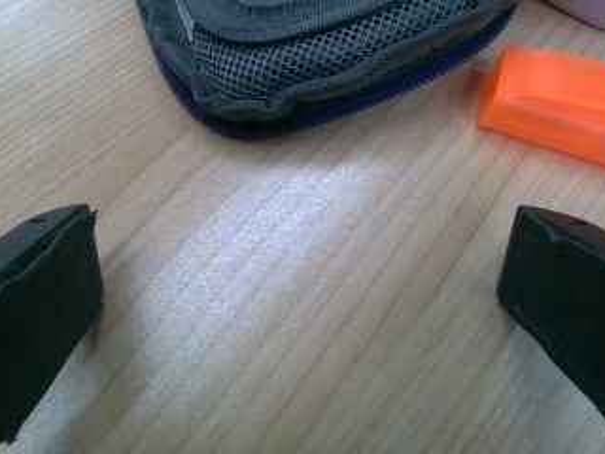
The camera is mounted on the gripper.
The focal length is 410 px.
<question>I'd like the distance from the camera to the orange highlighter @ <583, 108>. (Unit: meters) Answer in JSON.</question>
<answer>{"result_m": 0.106}</answer>
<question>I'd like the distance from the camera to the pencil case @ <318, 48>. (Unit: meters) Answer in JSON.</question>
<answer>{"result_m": 0.102}</answer>
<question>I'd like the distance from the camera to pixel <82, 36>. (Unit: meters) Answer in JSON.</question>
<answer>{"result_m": 0.123}</answer>
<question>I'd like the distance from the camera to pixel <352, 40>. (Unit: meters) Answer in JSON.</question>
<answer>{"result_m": 0.101}</answer>
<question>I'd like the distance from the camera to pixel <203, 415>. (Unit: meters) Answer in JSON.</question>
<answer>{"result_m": 0.085}</answer>
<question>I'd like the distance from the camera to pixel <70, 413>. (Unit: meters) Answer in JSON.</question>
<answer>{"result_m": 0.083}</answer>
